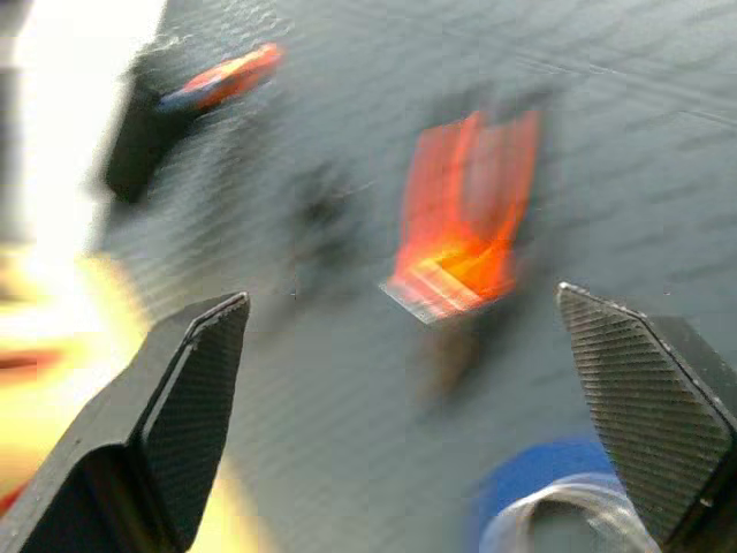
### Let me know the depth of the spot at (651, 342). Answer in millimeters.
Roughly 73 mm.

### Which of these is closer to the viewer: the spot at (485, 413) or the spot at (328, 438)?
Looks like the spot at (485, 413).

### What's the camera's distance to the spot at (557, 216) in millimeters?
That's 221 mm.

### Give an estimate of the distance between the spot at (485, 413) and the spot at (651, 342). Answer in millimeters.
Estimated: 183 mm.

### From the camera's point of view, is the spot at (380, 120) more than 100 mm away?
yes

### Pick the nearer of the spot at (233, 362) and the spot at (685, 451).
That would be the spot at (685, 451).

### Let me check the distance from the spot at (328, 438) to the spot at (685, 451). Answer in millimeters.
Straight line: 286 mm.

